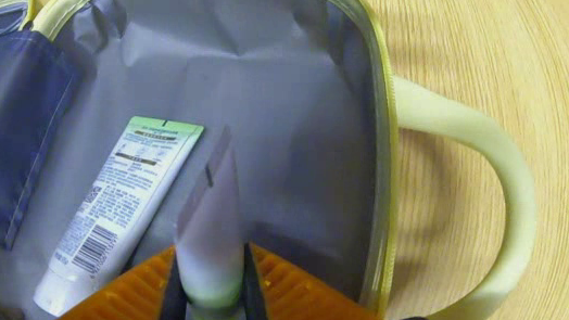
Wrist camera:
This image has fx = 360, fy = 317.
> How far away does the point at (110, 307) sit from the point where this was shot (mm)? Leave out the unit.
88
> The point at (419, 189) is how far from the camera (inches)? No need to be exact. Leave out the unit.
8
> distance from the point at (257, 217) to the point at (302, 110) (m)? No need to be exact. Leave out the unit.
0.08
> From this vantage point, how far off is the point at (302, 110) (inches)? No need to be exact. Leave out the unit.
8
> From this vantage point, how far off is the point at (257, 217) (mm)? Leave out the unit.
193
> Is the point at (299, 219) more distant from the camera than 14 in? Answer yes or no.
No
